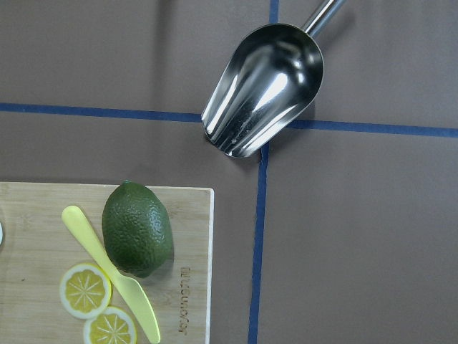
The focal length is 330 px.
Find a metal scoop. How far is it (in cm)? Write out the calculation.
Location: (270, 79)
Edges: (236, 49), (316, 94)
Size in pixels = sqrt((316 - 236)^2 + (94 - 49)^2) = 92 px
Actual size: about 9.6 cm
Depth = focal length * actual size / size in pixels = 330 * 9.6 / 92 = 34.4 cm
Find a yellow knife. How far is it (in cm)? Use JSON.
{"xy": [75, 220], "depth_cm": 36.1}
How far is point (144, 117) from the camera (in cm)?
38.7
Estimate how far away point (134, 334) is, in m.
0.353
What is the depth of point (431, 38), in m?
0.378
